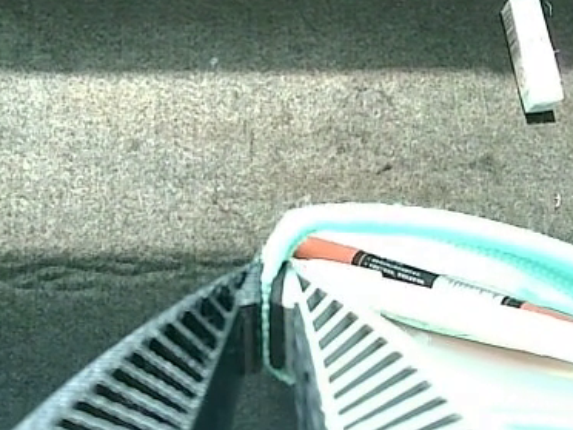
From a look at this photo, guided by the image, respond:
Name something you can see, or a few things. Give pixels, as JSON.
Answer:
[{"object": "slim orange pen", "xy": [370, 261]}, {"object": "fatter white marker", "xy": [516, 330]}]

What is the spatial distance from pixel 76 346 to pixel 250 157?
0.368 feet

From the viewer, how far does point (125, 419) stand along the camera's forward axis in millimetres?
94

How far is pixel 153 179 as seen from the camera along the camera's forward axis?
32.6 cm

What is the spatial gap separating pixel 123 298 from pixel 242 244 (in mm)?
57

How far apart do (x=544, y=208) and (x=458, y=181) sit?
0.04 meters

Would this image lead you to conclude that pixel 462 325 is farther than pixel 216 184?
No

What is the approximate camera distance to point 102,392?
0.10 m

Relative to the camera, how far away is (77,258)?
12.59 inches

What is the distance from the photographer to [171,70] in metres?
0.34

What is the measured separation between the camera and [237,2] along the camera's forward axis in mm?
344

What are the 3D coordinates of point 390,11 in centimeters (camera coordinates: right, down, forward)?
(5.2, -10.1, 34.0)

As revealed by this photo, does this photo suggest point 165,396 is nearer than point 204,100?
Yes

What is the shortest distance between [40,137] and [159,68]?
0.207 feet

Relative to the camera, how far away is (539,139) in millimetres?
324

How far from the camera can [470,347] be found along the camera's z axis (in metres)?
0.16

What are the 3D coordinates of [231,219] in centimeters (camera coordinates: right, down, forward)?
(-2.5, 0.2, 32.1)
